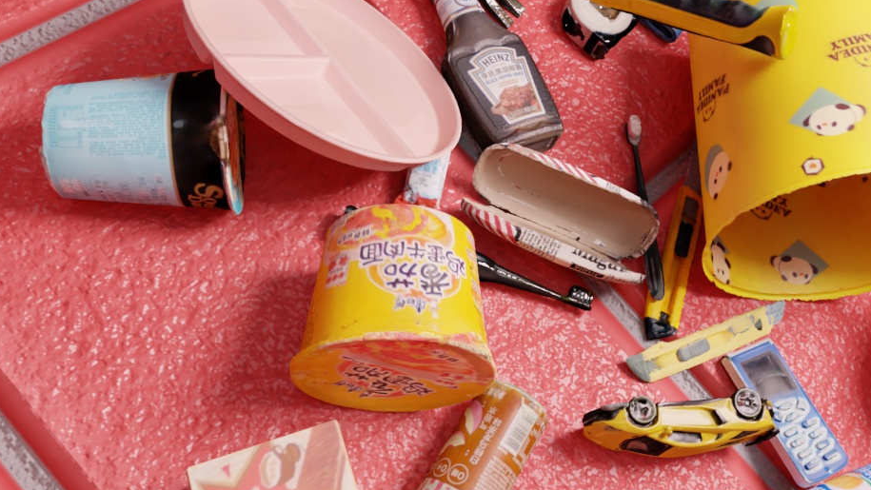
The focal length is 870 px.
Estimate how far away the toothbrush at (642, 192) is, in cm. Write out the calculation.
Opposite edges: (632, 114), (658, 300)
Real size across the line of sight ≈ 16.5 cm
Size in the image = sqrt((658 - 632)^2 + (300 - 114)^2) = 188 px
Depth = focal length * real size / size in the image = 870 * 16.5 / 188 = 76.4 cm
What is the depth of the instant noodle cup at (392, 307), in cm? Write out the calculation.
Opposite edges: (392, 203), (392, 412)
Real size across the line of sight ≈ 14.8 cm
Size in the image = 412 - 203 = 209 px
Depth = focal length * real size / size in the image = 870 * 14.8 / 209 = 61.6 cm
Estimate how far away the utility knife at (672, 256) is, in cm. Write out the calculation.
Opposite edges: (695, 154), (655, 339)
Real size across the line of sight ≈ 16.9 cm
Size in the image = sqrt((695 - 655)^2 + (339 - 154)^2) = 189 px
Depth = focal length * real size / size in the image = 870 * 16.9 / 189 = 77.8 cm
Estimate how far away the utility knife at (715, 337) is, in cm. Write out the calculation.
Opposite edges: (631, 371), (783, 313)
Real size across the line of sight ≈ 13.9 cm
Size in the image = sqrt((783 - 631)^2 + (371 - 313)^2) = 163 px
Depth = focal length * real size / size in the image = 870 * 13.9 / 163 = 74.2 cm
